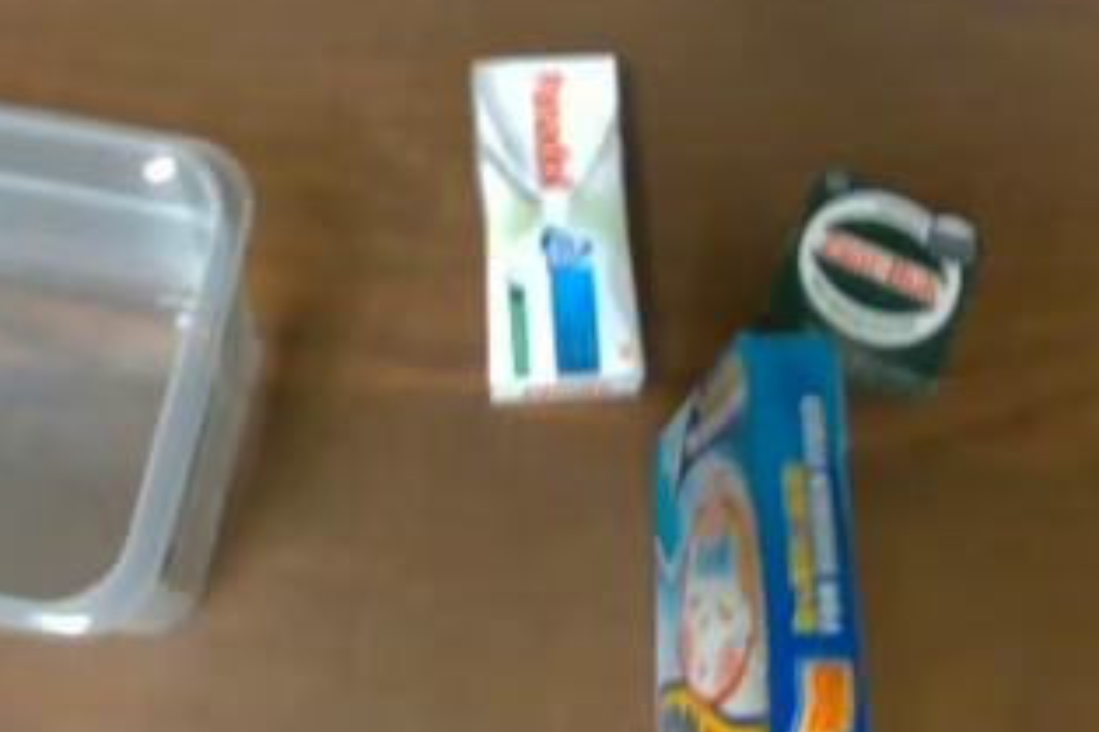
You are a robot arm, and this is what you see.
Looking at the white box near (x=565, y=348), how wide is it?
4.7 centimeters
